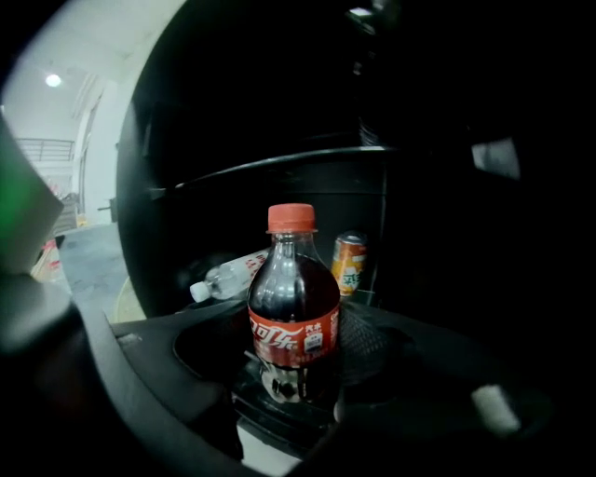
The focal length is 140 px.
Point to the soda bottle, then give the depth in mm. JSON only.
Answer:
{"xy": [293, 308], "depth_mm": 66}

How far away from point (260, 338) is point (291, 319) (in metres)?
0.03

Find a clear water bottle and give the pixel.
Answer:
[228, 275]

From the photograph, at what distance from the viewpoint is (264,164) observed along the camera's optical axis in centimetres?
10.2

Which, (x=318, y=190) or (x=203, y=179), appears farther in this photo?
(x=318, y=190)

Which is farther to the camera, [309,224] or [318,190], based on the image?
[318,190]

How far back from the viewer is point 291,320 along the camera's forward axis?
6.4cm

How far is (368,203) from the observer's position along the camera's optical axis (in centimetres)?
26.6

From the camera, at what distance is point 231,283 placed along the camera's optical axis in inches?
9.02

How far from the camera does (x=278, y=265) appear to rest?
78 mm

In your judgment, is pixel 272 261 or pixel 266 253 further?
pixel 266 253

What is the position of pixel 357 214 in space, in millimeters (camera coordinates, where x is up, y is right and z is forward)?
(39, 132, 281)

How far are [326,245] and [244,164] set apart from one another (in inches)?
10.18

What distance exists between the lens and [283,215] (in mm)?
78

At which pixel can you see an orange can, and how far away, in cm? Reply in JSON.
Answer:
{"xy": [349, 264], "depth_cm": 24.2}

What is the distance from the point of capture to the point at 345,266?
24.6cm

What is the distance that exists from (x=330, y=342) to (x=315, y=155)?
0.387ft

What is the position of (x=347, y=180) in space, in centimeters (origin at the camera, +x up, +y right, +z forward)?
(11.1, 11.2, 27.5)

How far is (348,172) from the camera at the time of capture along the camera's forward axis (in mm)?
270

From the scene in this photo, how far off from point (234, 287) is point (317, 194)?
25.8 cm
